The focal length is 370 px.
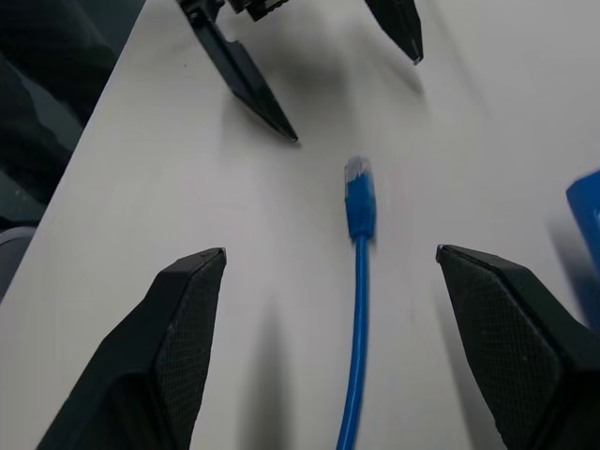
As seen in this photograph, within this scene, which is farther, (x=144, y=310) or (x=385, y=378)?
(x=385, y=378)

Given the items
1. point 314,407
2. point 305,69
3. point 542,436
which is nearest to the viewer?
point 542,436

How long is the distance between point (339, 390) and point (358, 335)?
0.067ft

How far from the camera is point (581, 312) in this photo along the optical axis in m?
0.138

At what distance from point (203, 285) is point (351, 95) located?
16.4cm

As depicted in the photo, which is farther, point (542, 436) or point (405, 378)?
point (405, 378)

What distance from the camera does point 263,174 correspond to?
0.614 ft

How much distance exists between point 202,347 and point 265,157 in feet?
0.420

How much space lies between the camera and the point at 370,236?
159mm

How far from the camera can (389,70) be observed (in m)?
0.219

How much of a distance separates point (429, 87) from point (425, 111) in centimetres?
1.9

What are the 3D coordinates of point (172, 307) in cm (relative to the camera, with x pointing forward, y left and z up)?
(6.8, 2.2, -1.4)

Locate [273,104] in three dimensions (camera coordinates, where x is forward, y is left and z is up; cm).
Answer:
(18.5, 1.1, 6.2)

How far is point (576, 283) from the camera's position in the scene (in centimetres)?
14.4

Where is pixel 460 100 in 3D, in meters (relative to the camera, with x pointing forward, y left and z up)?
(0.203, -0.091, 0.070)

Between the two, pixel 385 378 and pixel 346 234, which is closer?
pixel 385 378

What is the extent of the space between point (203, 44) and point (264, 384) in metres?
0.158

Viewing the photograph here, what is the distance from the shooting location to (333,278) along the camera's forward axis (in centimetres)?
15.4

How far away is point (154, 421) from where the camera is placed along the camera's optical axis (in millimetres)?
61

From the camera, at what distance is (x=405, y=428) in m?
0.123

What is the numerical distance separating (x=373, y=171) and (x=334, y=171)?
1.9 centimetres

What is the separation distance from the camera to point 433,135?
192 mm

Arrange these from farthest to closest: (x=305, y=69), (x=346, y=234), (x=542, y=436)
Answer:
1. (x=305, y=69)
2. (x=346, y=234)
3. (x=542, y=436)
